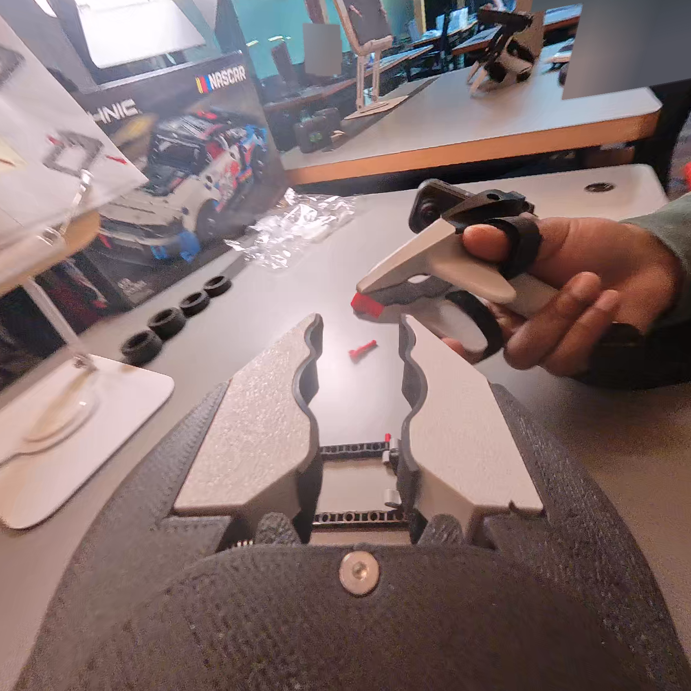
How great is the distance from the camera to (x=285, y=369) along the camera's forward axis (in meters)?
0.100

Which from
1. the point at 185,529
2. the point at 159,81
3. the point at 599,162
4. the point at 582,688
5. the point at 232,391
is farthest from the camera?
the point at 599,162

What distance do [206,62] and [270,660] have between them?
2.331 ft

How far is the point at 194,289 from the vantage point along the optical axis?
0.547 metres

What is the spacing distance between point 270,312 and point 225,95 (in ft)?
1.321

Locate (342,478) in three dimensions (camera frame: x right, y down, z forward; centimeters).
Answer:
(-0.2, 9.6, 23.7)

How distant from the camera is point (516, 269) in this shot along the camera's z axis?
0.572 feet

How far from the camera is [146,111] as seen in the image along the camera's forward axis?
0.491 m

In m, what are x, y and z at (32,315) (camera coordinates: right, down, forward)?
(-1.345, -0.129, 1.488)

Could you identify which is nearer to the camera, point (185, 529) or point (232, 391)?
point (185, 529)

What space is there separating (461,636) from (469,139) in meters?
0.667

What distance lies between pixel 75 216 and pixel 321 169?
478mm

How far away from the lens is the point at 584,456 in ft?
0.658

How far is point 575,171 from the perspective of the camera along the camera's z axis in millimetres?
502

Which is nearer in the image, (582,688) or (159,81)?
(582,688)

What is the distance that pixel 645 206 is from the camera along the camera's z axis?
383 millimetres

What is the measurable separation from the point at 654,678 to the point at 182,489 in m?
0.079

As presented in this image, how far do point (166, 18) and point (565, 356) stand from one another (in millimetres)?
754

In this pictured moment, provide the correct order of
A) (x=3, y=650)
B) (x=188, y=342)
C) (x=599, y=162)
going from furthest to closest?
(x=599, y=162) > (x=188, y=342) > (x=3, y=650)

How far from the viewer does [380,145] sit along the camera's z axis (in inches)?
26.94

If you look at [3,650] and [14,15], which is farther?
[14,15]

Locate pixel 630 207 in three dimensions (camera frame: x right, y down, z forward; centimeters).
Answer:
(35.4, -17.1, 39.2)

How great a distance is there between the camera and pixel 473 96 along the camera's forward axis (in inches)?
33.23
